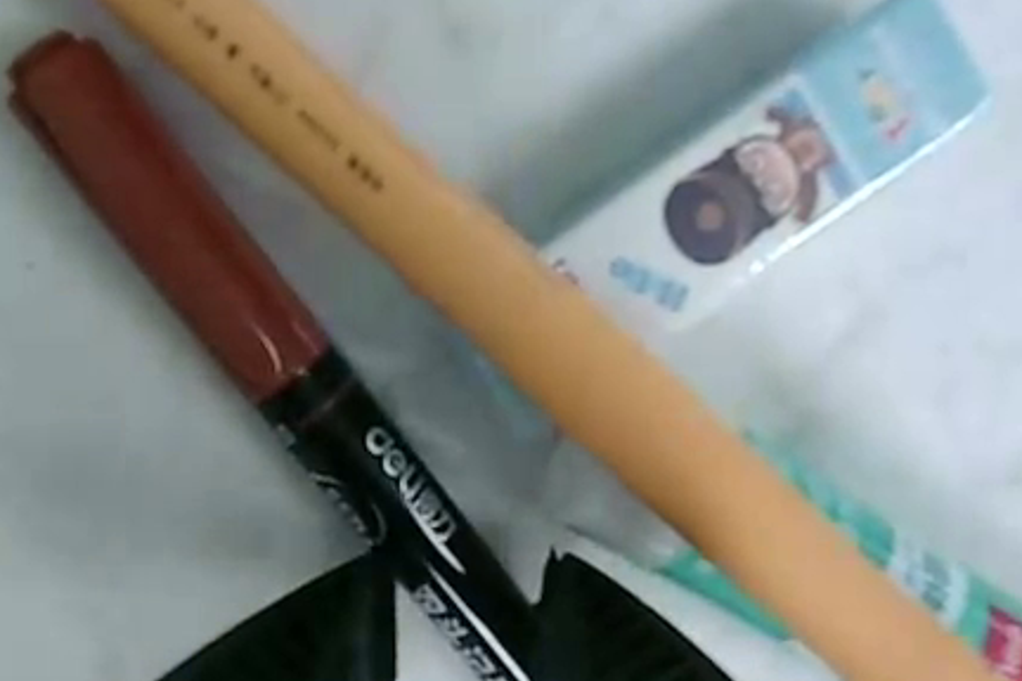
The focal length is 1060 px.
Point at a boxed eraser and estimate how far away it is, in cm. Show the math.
Position in the image: (888, 83)
Endpoints: (597, 296), (957, 36)
Apparent size = √((957 − 597)² + (296 − 36)²) = 444 px
Actual size ≈ 4.4 cm
Distance = focal length × actual size ÷ apparent size = 1060 × 4.4 ÷ 444 = 10.5 cm
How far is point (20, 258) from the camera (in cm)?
12.8
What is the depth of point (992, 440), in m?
0.151
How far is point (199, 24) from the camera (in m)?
0.113
